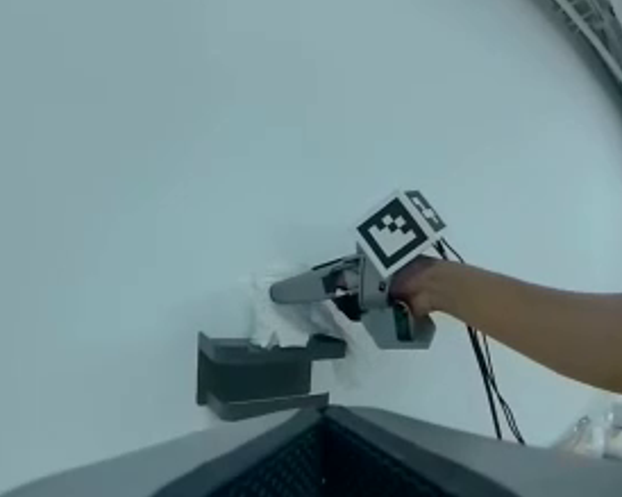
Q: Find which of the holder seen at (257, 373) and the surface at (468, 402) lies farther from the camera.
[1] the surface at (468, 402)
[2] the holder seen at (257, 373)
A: 1
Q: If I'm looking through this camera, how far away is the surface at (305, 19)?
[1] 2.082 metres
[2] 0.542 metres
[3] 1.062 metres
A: 2
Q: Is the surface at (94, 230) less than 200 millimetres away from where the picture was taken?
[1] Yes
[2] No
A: 2
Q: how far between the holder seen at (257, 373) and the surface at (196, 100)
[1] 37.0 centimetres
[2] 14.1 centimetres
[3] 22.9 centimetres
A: 1
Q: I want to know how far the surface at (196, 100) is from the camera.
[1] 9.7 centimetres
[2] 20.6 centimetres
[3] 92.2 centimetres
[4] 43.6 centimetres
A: 4
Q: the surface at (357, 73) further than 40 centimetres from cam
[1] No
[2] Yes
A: 2
